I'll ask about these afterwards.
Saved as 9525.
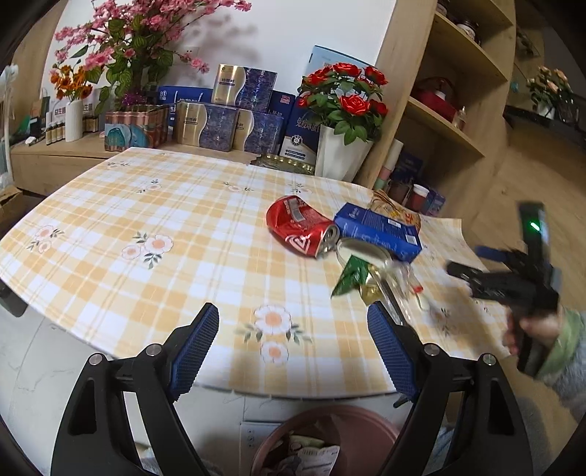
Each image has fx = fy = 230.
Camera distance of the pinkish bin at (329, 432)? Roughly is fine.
approx. 0.34 m
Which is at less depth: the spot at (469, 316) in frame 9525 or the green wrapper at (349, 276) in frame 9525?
the green wrapper at (349, 276) in frame 9525
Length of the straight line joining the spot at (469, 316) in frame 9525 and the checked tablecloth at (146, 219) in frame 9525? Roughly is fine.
approx. 0.58 m
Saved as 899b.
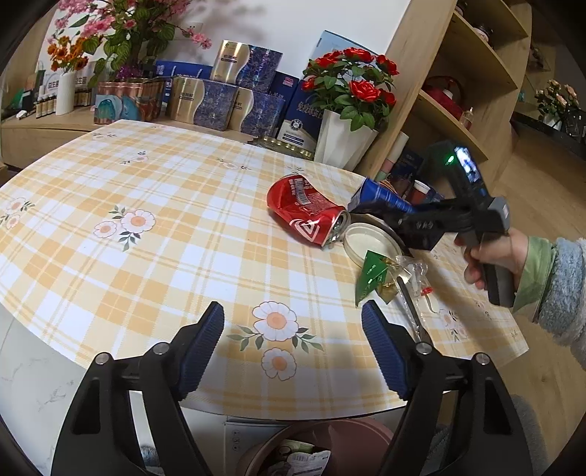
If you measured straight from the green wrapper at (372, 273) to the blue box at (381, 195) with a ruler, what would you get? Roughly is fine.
approx. 0.12 m
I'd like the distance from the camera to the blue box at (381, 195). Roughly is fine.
approx. 0.28 m
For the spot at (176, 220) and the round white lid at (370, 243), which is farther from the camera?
the round white lid at (370, 243)
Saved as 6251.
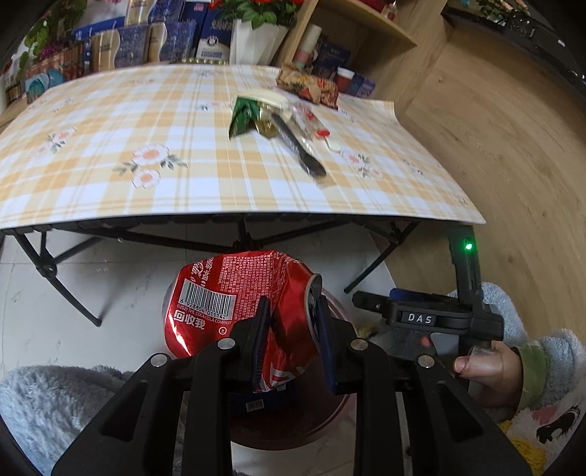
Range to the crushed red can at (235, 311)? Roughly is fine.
approx. 0.14 m
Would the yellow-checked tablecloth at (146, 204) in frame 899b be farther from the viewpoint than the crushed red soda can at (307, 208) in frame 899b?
no
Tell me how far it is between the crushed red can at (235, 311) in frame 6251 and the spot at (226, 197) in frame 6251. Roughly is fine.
approx. 0.09 m
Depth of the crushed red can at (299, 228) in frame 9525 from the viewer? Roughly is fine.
approx. 0.32 m
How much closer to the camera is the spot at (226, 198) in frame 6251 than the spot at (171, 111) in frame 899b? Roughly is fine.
0.44 m
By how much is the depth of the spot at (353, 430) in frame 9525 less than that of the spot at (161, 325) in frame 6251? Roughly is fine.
0.21 m
